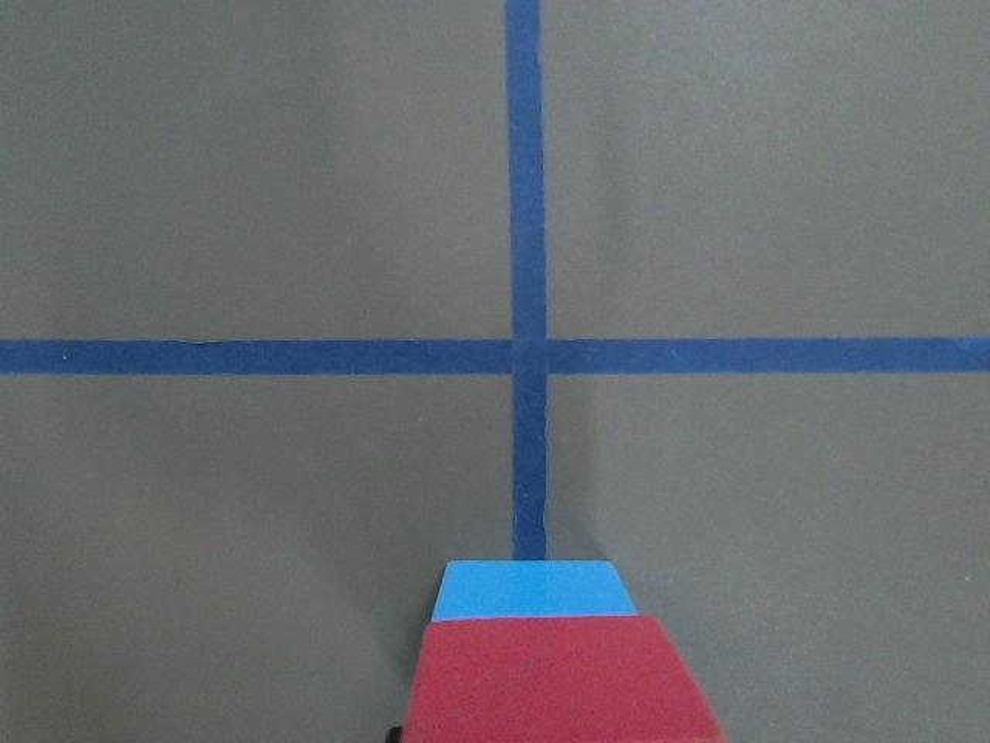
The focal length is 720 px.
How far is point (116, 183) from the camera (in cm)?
20.9
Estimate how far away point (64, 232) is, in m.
0.21
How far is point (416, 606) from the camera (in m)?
0.21
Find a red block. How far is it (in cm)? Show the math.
Position in the image: (557, 681)
Edge pixels: (416, 679), (692, 679)
Size in the image = 692 − 416 = 276 px
Physical size ≈ 5.1 cm
Distance from the camera = focal length × physical size / size in the image = 720 × 5.1 / 276 = 13.3 cm
